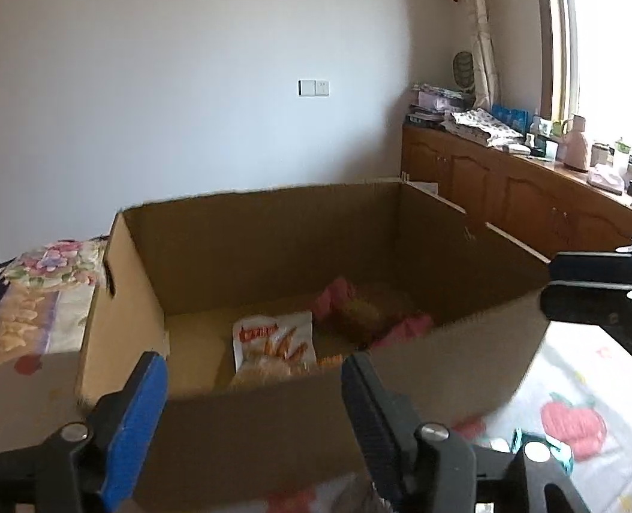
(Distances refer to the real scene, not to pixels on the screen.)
| dist pixel 545,182 to pixel 201,166 | 1.62 m |
| excess range of pixel 474,33 relative to pixel 155,22 | 0.26 m |
| sensor-to-pixel 312,60 distance | 1.75 m |
| pixel 545,182 depth | 1.29 m |
| lens-to-pixel 201,166 distance | 1.78 m |
| pixel 23,456 z distance from camera | 0.05 m |
| pixel 174,48 camera depth | 1.46 m |
